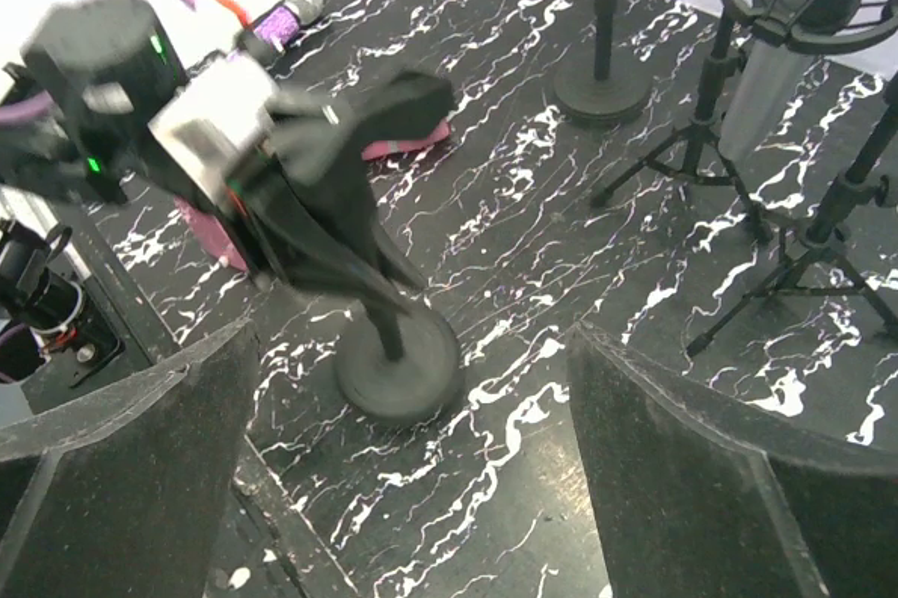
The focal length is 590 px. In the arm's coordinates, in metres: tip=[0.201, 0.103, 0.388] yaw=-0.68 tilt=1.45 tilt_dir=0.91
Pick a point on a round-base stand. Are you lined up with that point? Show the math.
Round-base stand: at (406, 391)
Where the gripper would land if lowered vertically: (518, 544)
Error right in the image ~ -0.078 m
Error up in the image ~ 0.111 m
Image right, in the arm's axes = (cos(yaw), sin(yaw)) = (cos(-0.68), sin(-0.68)) = (0.778, -0.629)
Image up, in the arm's axes = (-sin(yaw), cos(yaw)) = (0.629, 0.778)
Move = error right * image right + error up * image up = -0.078 * (0.778, -0.629) + 0.111 * (0.629, 0.778) = (0.009, 0.135) m
Target = tip + move = (0.201, 0.103) + (0.009, 0.135) = (0.210, 0.238) m
Length of the move = sqrt(0.009**2 + 0.135**2) = 0.135 m
Lined up (within 0.02 m)? 0.135 >= 0.02, so no
